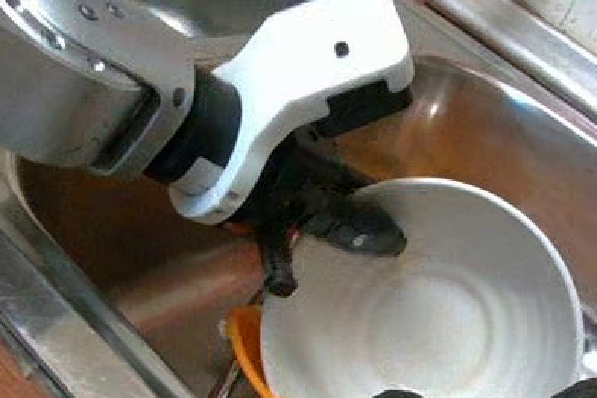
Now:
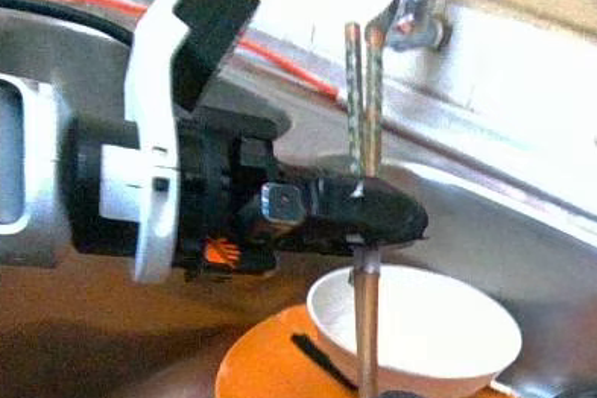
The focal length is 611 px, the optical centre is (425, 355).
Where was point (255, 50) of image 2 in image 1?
out of view
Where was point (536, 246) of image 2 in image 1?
out of view
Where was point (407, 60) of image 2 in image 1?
out of view
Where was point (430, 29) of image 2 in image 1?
out of view
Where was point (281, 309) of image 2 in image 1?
hidden
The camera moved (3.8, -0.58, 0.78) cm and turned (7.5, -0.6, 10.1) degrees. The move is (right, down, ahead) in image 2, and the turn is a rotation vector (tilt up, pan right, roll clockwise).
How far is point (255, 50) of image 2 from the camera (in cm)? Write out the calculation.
Same point in image 1: out of view, so can't triangulate
Depth by eye ~ 60.0 cm
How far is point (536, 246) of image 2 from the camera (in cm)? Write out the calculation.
Same point in image 1: out of view, so can't triangulate
Depth by eye ~ 46.7 cm
